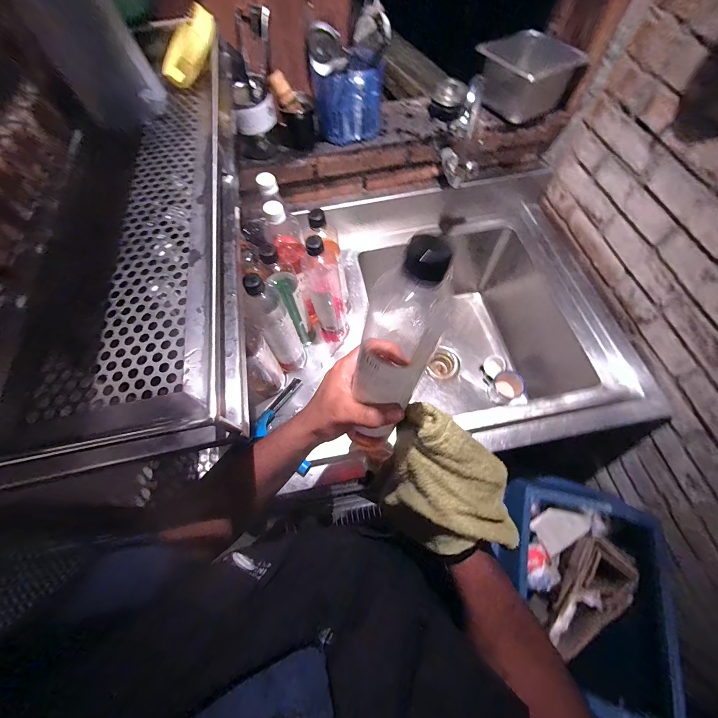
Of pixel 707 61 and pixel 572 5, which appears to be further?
pixel 572 5

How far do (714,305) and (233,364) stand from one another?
758 mm

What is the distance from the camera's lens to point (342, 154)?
680 millimetres

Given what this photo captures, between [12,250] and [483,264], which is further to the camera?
[483,264]

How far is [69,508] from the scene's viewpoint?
1.232 ft

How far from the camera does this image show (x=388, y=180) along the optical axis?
77.8 centimetres

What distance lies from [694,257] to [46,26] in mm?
1011

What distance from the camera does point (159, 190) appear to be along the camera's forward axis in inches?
15.11

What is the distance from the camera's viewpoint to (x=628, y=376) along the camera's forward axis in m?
0.641

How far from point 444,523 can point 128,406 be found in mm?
318

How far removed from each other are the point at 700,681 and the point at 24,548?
1208 mm

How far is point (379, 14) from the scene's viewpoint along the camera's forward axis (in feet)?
1.704

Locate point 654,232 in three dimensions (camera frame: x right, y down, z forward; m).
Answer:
(0.561, -0.240, 0.588)

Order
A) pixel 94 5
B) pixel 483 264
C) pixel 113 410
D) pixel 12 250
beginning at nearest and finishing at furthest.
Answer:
pixel 113 410, pixel 12 250, pixel 94 5, pixel 483 264

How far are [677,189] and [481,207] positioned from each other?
39.4 centimetres

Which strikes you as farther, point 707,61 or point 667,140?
point 667,140

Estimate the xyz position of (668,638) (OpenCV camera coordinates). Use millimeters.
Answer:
(520, 471, 521)

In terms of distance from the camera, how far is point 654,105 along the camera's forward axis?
0.552 m

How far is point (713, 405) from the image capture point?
0.543 m

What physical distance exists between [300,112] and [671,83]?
0.652 meters

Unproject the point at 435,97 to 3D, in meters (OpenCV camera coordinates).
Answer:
(0.166, -0.570, 0.676)

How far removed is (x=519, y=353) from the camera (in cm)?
99.2

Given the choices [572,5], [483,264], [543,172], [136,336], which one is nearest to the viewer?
[136,336]
